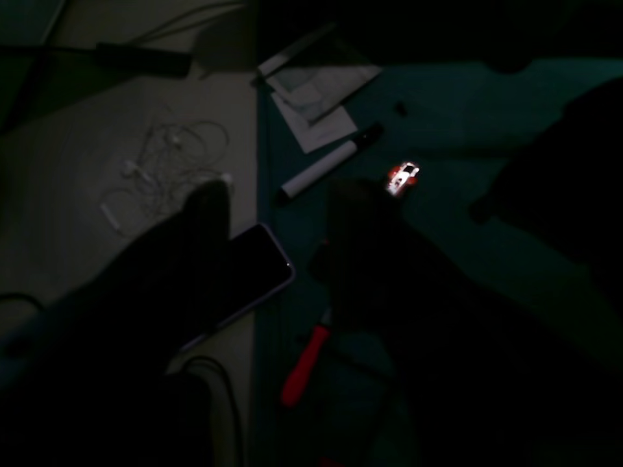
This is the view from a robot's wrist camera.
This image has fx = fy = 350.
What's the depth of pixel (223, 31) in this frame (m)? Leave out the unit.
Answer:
0.448
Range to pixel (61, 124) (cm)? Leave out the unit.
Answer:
39.8
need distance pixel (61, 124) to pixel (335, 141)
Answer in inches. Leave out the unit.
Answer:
12.8
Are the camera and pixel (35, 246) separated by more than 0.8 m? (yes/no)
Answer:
no
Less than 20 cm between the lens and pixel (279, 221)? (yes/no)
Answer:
no
